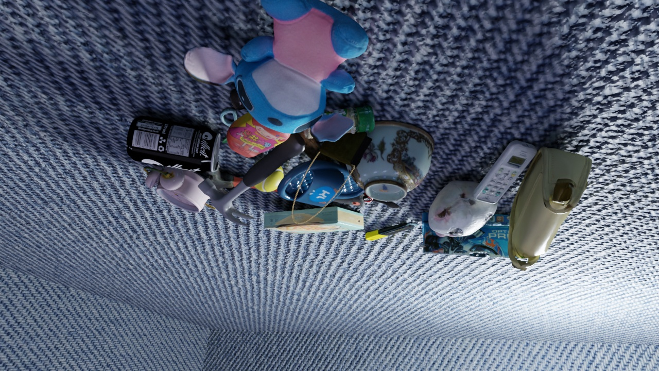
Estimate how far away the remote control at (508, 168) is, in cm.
81.7
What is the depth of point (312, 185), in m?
0.99
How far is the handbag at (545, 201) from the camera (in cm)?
80.0
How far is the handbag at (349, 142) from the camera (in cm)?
76.4
